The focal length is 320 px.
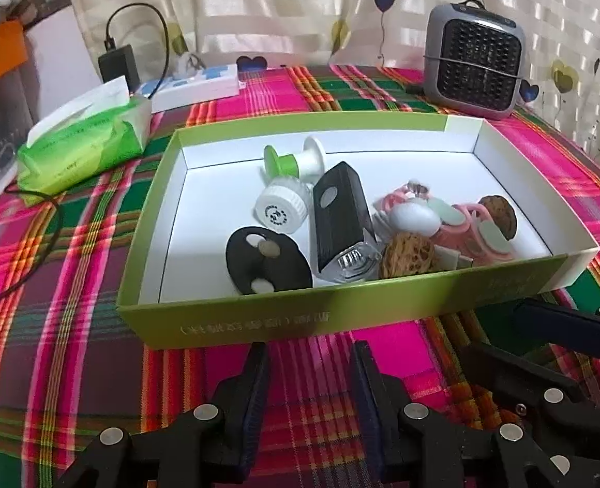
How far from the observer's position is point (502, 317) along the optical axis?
0.134 m

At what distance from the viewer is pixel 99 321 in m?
0.139

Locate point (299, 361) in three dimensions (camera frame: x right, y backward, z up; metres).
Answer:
(0.000, -0.125, -0.048)

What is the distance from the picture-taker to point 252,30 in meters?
0.379

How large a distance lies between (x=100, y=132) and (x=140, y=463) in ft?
0.870

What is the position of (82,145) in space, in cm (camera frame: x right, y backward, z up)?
(-19.2, -22.4, 9.1)

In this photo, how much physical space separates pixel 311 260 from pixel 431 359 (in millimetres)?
75

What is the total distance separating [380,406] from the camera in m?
0.076

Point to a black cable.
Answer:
(6, 294)

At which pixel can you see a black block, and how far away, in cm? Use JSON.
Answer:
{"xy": [341, 223], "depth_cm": 14.4}

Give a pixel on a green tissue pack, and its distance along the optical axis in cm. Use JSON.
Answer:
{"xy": [87, 146], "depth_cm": 22.3}

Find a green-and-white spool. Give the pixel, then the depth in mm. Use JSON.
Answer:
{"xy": [294, 164], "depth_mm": 182}

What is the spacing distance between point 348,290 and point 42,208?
0.274m

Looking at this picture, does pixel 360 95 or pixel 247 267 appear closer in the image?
pixel 247 267

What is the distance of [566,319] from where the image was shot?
10.0 centimetres

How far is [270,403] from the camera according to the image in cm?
11.3

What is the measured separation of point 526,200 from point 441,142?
8.3 cm

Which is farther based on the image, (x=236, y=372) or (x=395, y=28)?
(x=395, y=28)

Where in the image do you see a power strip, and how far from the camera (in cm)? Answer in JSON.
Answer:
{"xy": [196, 86], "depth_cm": 33.1}

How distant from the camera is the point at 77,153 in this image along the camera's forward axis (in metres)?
0.221

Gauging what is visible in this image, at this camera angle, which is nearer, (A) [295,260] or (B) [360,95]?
(A) [295,260]

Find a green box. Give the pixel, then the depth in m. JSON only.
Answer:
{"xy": [258, 316], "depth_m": 0.114}

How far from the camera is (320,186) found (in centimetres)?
17.8
